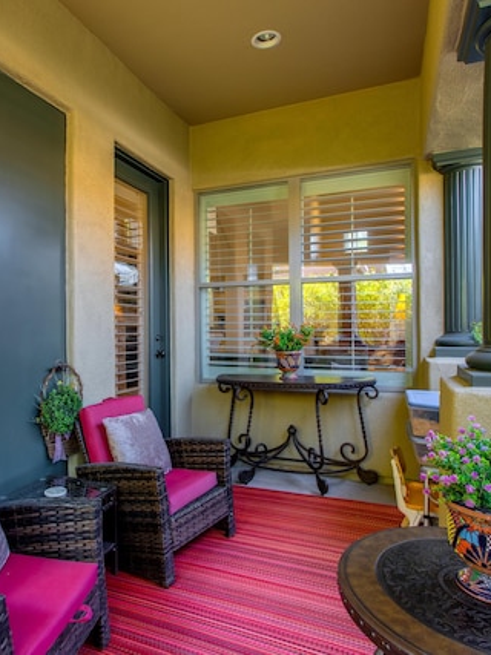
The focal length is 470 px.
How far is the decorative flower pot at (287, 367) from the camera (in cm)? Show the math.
Endpoints: (288, 350), (288, 379)
Real size: about 24.2 cm
Size in pixels = 379 - 350 = 29 px
Depth = focal length * real size / size in pixels = 470 * 24.2 / 29 = 392.2 cm
